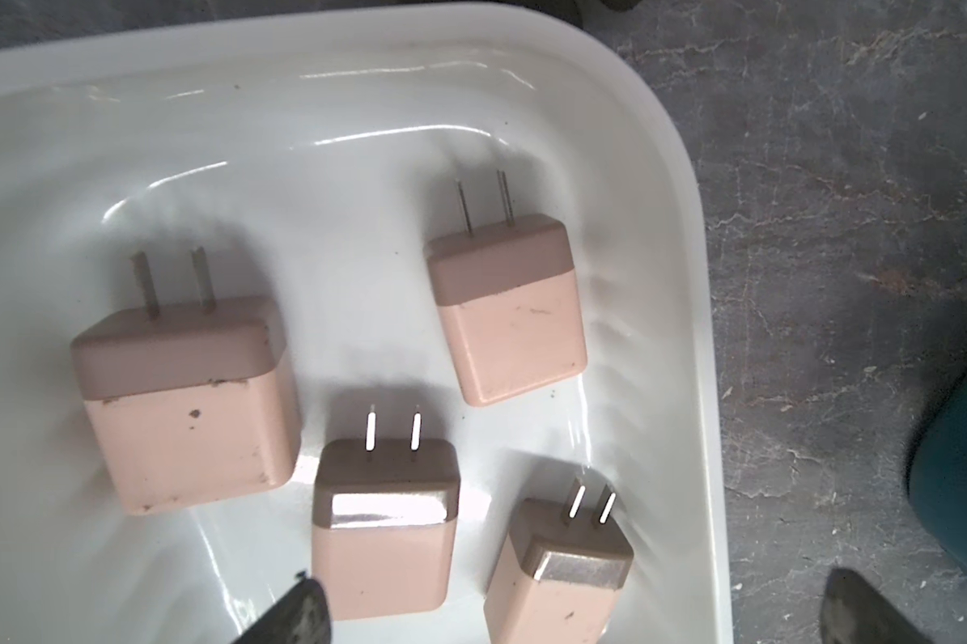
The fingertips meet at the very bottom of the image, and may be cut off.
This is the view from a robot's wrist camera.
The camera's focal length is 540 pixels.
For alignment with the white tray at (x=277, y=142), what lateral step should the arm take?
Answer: My estimate is 7.9 cm left.
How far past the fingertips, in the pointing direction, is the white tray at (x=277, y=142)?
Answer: Estimated 9.0 cm.
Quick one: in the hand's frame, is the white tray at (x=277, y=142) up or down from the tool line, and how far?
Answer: You need 6.1 cm up.
